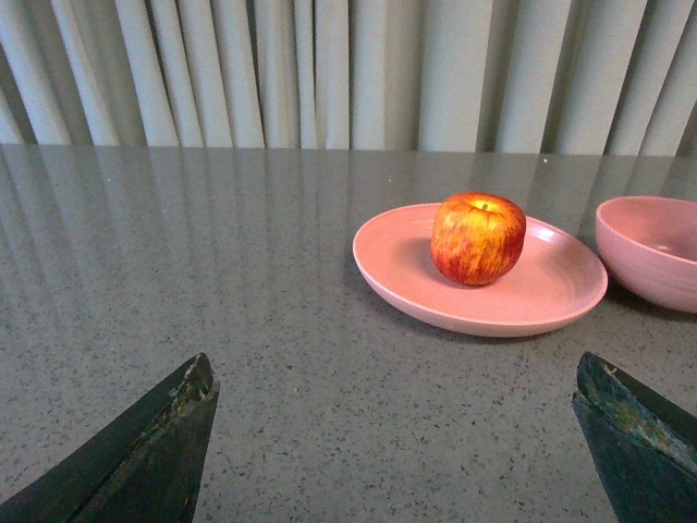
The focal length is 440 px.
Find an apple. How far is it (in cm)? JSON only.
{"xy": [477, 236], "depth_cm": 30.6}
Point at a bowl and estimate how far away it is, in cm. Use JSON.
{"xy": [645, 233], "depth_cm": 38.8}
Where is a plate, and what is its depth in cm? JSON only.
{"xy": [555, 283], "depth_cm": 34.7}
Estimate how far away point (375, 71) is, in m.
0.65
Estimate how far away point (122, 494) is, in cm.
6.5
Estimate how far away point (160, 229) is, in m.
0.44
